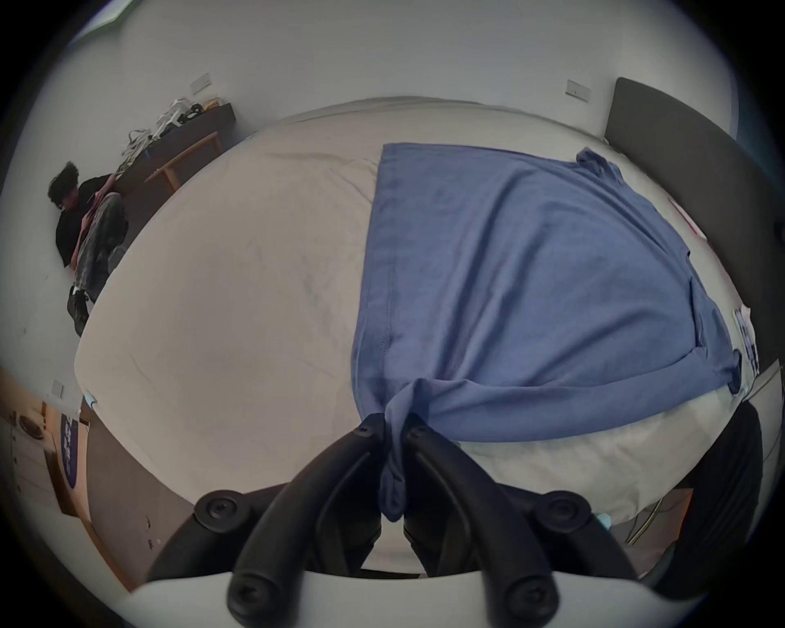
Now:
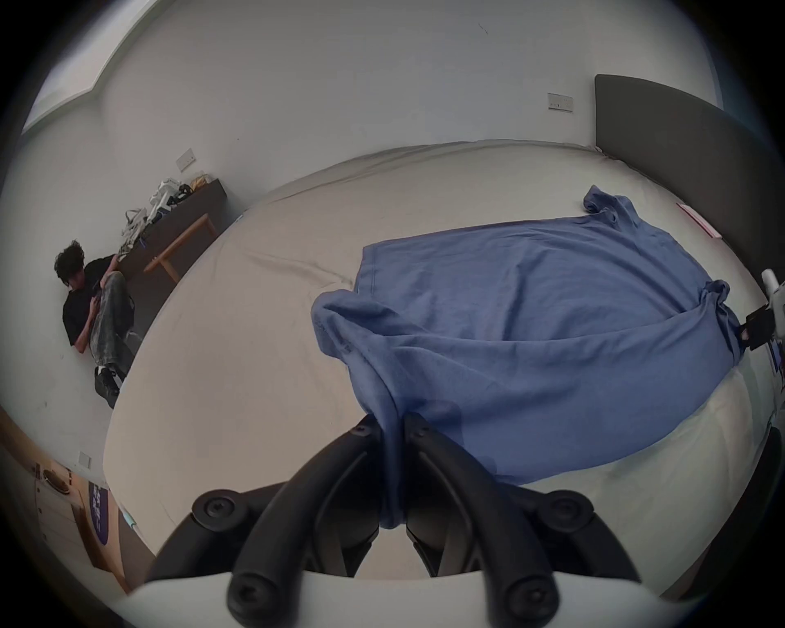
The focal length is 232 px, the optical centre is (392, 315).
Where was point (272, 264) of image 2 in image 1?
[292, 155]
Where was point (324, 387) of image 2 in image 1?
[345, 211]
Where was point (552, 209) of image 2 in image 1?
[547, 154]
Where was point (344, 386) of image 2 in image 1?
[364, 209]
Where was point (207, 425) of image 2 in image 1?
[209, 259]
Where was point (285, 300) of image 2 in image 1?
[307, 171]
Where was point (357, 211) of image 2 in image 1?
[375, 128]
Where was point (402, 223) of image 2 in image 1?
[417, 137]
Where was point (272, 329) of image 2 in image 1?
[293, 187]
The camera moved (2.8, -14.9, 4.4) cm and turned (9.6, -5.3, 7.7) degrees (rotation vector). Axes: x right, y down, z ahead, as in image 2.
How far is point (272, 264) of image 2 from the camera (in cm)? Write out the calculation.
Same point in image 1: (292, 155)
Lens distortion: too large to triangulate
Estimated depth ≈ 44.9 cm
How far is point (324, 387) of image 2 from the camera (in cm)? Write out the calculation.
Same point in image 1: (345, 211)
Lens distortion: too large to triangulate
Estimated depth ≈ 23.2 cm
